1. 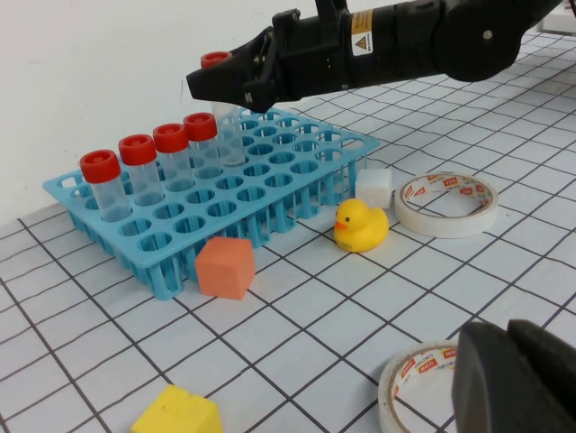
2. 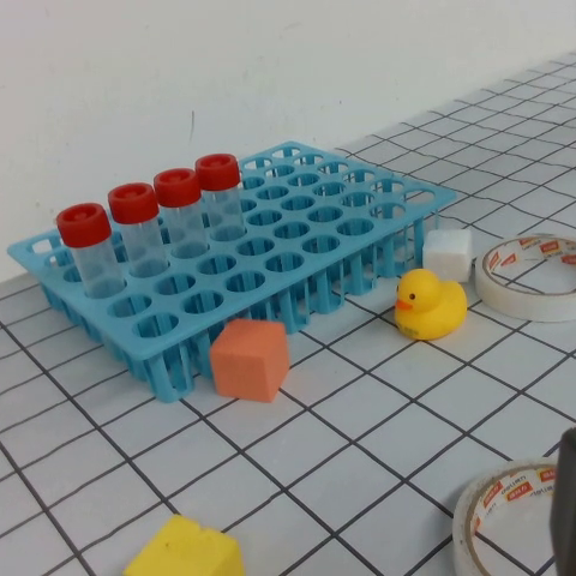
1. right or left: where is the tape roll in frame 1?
right
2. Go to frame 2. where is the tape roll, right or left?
right
